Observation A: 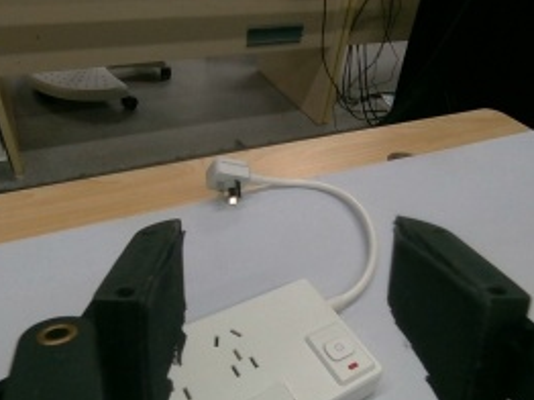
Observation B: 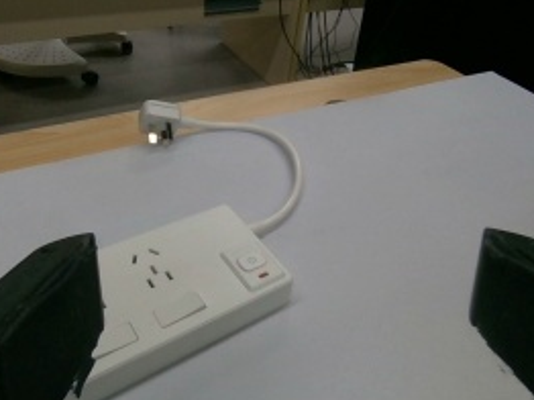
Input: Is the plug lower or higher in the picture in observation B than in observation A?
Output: higher
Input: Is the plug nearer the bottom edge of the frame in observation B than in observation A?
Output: no
